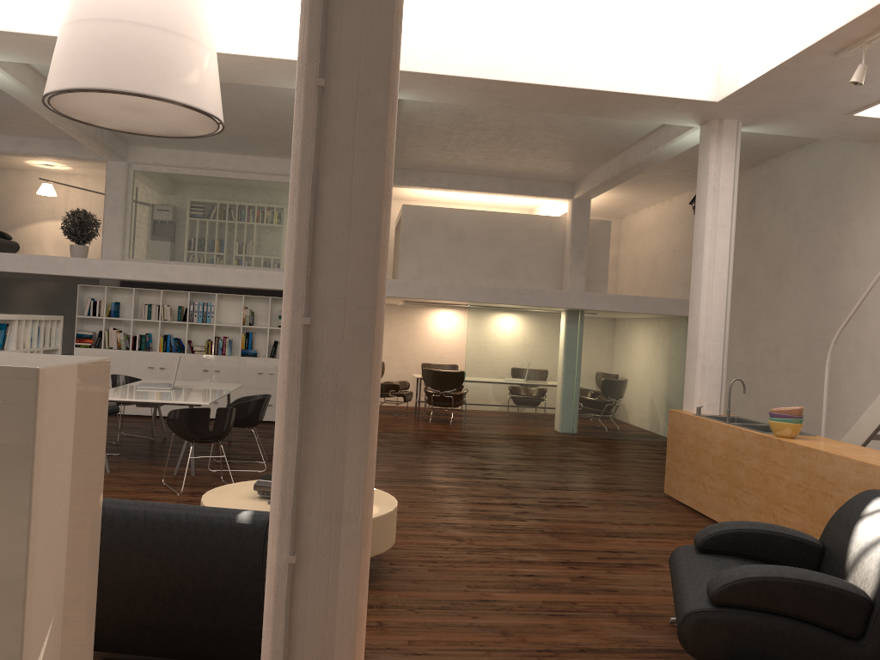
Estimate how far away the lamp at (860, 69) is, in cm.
716.3
